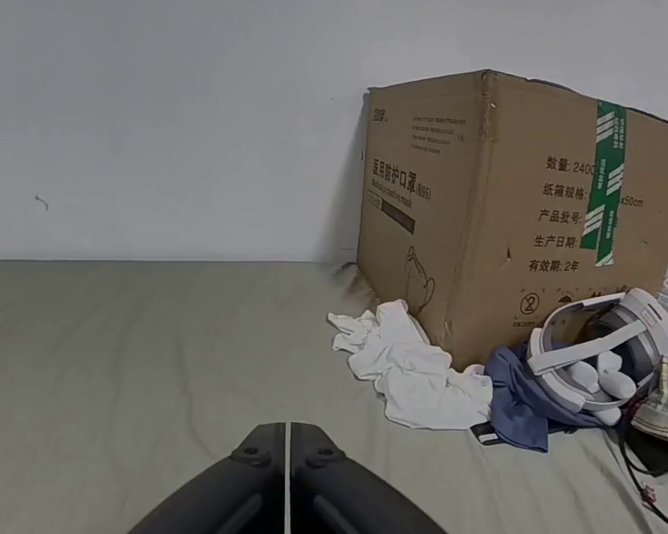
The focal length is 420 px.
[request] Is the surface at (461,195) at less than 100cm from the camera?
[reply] yes
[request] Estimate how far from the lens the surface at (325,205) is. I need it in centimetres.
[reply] 119.0cm
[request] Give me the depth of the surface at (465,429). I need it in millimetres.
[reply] 562mm
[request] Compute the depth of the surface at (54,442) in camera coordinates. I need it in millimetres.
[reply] 432mm
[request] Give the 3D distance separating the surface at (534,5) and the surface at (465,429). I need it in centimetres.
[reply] 128.0cm
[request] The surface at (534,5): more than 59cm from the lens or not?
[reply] yes
